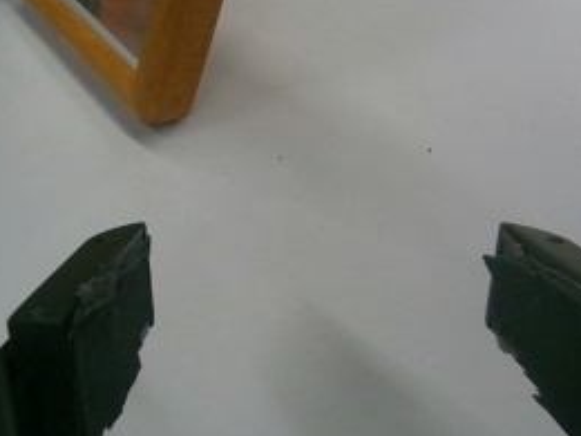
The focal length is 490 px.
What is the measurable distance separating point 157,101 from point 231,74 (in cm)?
4.3

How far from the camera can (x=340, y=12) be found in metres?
0.234

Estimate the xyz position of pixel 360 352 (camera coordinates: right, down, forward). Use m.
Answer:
(0.020, 0.039, 0.140)

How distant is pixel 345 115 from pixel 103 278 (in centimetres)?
13.8

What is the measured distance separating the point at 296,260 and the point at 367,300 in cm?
2.6

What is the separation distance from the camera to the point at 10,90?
0.197 metres

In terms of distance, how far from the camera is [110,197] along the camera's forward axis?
168mm

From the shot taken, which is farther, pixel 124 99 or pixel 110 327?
pixel 124 99

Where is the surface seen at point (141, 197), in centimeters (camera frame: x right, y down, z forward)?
(-5.2, -0.7, 16.9)

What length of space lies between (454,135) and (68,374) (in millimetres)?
165

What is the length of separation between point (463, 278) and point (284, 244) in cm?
5.8

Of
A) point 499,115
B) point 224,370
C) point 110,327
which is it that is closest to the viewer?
point 110,327

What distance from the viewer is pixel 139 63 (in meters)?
0.170

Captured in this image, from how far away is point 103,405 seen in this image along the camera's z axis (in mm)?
72

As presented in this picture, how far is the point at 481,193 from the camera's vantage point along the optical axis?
174 mm

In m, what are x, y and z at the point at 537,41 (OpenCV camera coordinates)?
(0.113, -0.081, 0.226)

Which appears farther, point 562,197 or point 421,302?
point 562,197

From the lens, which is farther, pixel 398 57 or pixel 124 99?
pixel 398 57

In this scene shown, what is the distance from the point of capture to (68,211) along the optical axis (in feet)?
0.540

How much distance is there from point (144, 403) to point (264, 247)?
0.194ft

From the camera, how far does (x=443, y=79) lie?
0.685 ft

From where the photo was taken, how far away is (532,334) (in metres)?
0.085

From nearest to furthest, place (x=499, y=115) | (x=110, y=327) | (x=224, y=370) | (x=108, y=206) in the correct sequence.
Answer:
(x=110, y=327) < (x=224, y=370) < (x=108, y=206) < (x=499, y=115)
